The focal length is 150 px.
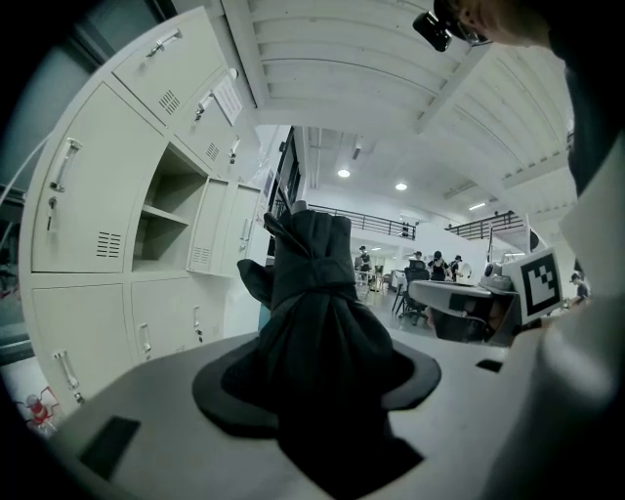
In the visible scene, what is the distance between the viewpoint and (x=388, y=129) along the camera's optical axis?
133.8cm

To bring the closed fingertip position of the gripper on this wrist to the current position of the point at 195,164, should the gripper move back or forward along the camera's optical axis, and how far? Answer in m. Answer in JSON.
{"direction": "forward", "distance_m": 0.332}

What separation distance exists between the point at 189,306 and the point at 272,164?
250.4 centimetres

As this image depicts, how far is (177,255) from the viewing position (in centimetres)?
52.7

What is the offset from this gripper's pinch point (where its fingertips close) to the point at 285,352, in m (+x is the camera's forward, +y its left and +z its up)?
(-0.036, 0.024, -0.005)

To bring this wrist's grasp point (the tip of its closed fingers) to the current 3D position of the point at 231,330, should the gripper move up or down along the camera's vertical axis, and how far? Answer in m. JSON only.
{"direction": "down", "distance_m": 0.520}

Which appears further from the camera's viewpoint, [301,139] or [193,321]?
[301,139]

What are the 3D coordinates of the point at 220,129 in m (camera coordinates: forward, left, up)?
(0.494, 0.428, 0.558)

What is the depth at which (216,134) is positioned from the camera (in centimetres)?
48.4

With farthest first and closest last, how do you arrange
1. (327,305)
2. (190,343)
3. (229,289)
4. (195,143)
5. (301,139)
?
(301,139)
(229,289)
(190,343)
(195,143)
(327,305)

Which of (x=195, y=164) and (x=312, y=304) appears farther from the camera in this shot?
(x=195, y=164)

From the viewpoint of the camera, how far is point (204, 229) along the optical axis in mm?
546

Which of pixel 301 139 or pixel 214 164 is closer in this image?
pixel 214 164

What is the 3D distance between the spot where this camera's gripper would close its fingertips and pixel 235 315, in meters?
1.097

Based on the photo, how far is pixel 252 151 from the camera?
82.9 cm

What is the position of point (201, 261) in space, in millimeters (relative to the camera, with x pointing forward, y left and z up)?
(541, 477, -45)

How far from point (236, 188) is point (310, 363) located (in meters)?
0.703

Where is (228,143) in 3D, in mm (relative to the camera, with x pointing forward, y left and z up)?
(580, 428, 541)

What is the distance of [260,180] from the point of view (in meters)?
1.150

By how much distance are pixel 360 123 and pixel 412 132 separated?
64.1cm

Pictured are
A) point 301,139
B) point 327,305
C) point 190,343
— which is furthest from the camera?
point 301,139

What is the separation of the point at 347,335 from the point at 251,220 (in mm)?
640

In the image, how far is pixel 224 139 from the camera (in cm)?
54.4

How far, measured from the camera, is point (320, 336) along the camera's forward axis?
78 millimetres

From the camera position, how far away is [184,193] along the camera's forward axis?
0.549 metres

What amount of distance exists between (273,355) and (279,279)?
0.050 meters
